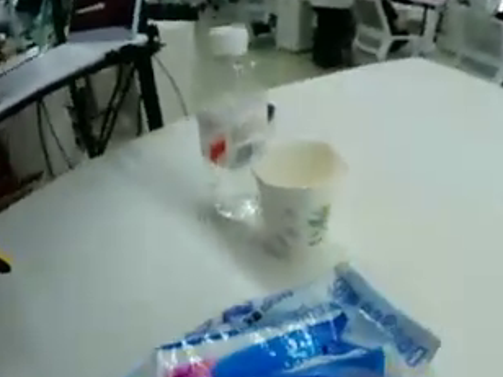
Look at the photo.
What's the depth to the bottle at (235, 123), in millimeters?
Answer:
263
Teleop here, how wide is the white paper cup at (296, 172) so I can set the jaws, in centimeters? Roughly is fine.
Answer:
6
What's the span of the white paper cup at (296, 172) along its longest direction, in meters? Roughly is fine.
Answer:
0.09
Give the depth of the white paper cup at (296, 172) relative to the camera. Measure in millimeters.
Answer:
262
